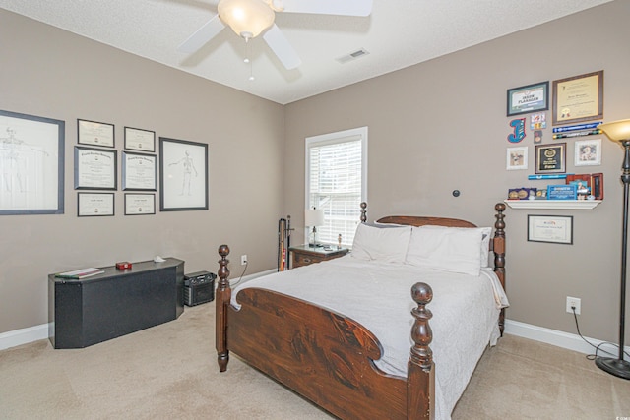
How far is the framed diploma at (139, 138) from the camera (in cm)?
333.8
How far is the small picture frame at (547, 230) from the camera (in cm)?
263.9
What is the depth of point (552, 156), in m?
2.623
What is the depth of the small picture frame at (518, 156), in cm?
278.7
